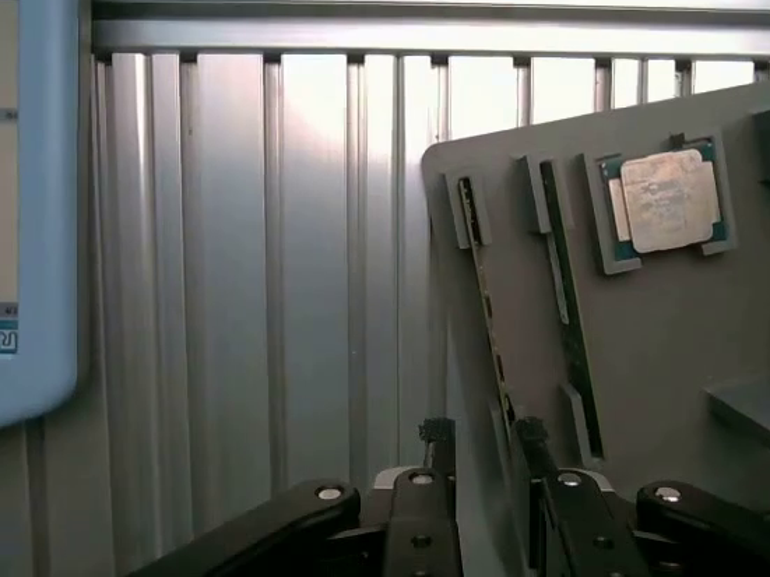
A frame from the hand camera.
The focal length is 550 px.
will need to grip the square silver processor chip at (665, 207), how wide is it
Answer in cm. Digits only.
4.8
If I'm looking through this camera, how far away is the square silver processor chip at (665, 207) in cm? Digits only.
25.0
